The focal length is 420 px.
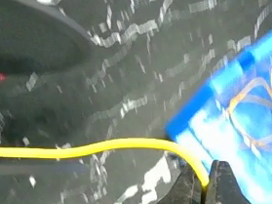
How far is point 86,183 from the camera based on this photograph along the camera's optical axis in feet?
1.240

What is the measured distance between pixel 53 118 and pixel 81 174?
0.054 m

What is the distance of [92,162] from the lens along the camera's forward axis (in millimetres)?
381

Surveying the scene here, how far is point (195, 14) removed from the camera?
0.399 metres

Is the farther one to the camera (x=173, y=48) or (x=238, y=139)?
(x=173, y=48)

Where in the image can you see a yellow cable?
[59, 149]

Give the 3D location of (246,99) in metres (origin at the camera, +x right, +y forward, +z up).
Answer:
(0.100, 0.375, 0.003)

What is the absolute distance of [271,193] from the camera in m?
0.360

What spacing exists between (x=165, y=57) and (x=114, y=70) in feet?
0.154

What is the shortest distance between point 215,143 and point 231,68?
0.375ft

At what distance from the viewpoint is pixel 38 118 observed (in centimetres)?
39.1

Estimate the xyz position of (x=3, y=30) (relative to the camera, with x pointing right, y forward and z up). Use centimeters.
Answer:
(-5.6, 20.2, 3.1)

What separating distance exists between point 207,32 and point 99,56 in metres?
0.100

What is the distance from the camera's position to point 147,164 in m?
0.377

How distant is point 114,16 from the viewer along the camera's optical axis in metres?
0.404

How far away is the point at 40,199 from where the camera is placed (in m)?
0.378
